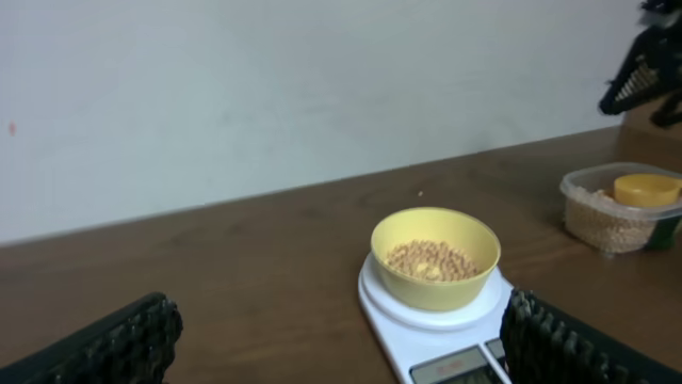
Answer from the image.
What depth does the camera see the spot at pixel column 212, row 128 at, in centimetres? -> 55.1 centimetres
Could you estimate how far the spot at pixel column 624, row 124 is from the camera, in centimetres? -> 91.0 centimetres
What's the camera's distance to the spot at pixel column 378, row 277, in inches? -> 13.9 inches
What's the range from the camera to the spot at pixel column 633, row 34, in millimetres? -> 812 millimetres
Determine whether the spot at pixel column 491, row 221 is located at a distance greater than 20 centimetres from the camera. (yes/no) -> yes
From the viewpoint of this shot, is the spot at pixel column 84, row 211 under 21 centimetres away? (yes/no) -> no
